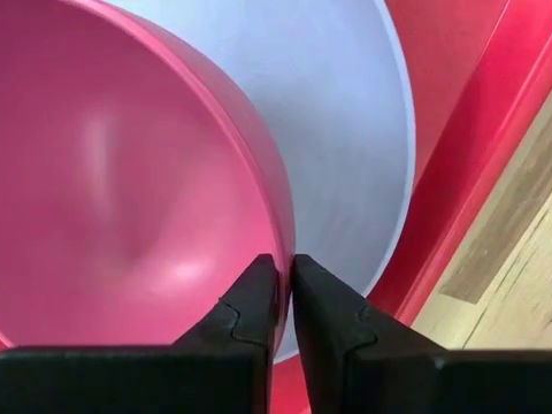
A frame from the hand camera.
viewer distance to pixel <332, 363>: 73 millimeters.
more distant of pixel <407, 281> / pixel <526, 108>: Pixel <407, 281>.
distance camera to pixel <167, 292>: 151 millimeters.
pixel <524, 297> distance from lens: 202 millimeters.
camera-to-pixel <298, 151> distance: 179 millimeters.
